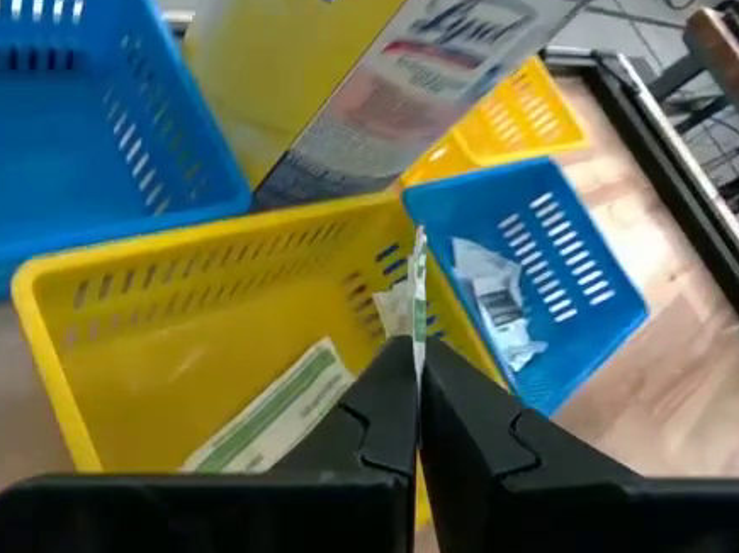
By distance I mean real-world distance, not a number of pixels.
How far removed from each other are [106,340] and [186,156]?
0.073 meters

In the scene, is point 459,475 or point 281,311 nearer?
point 459,475

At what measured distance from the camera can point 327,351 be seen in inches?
9.48

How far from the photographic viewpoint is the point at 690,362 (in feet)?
1.488

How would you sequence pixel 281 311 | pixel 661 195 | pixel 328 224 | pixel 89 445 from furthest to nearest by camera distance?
pixel 661 195
pixel 281 311
pixel 328 224
pixel 89 445

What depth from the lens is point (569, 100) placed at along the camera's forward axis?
0.551m

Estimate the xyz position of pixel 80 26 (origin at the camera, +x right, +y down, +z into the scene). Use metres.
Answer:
(-0.115, -0.100, 0.214)

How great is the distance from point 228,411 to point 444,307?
0.313 feet

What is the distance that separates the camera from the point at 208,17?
19.1 centimetres

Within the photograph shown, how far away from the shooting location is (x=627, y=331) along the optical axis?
0.302 metres

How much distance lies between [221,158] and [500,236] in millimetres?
219

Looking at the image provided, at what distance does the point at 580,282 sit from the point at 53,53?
0.302 meters

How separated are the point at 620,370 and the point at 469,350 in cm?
21.5

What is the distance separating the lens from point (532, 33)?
6.25 inches

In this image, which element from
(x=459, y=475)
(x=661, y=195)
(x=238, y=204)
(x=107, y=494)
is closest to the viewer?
(x=107, y=494)

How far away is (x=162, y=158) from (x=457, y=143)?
0.491 feet

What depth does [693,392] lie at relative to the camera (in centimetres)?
43.5

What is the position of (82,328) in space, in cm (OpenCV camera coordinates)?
(-9.3, 1.7, 17.6)

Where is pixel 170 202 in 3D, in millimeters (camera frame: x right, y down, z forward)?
(-78, -29, 215)

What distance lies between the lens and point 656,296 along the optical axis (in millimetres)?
471

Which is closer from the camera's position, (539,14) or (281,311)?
(539,14)

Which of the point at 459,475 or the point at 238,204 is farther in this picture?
the point at 238,204

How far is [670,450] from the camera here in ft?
1.248
